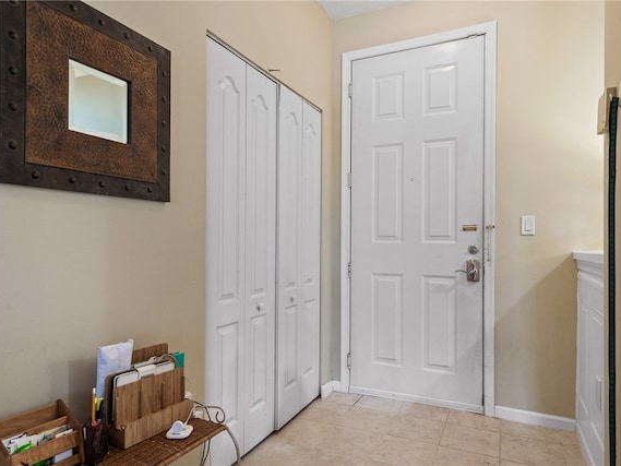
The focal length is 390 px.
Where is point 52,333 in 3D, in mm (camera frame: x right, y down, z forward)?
(-706, 276, 1088)

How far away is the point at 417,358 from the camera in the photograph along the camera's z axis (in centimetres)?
260

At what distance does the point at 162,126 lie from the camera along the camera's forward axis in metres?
1.41

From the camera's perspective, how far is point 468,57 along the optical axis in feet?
8.06

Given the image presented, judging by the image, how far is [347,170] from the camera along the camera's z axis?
9.19ft

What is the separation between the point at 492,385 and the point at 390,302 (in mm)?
796

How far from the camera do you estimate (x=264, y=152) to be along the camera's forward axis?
6.75 ft

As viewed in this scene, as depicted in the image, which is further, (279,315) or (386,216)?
(386,216)

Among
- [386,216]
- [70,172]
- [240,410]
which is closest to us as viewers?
[70,172]

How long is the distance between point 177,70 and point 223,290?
0.93 meters

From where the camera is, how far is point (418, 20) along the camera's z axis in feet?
8.55

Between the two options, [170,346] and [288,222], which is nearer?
[170,346]

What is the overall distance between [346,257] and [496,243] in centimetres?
98

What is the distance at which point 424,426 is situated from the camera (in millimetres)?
2271

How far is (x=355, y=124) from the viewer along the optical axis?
2791mm

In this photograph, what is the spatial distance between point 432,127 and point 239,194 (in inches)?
55.9

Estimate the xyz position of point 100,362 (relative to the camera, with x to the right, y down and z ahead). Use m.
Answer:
(-0.58, 0.36, 1.10)

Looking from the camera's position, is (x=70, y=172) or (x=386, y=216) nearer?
(x=70, y=172)

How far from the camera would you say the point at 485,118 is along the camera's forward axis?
2416 mm

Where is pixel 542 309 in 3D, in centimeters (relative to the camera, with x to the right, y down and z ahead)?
(138, 45, 229)

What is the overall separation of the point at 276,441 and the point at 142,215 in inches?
56.7

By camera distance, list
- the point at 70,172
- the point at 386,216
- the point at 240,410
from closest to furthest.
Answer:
the point at 70,172, the point at 240,410, the point at 386,216

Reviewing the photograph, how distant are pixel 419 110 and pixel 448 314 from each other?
1356mm
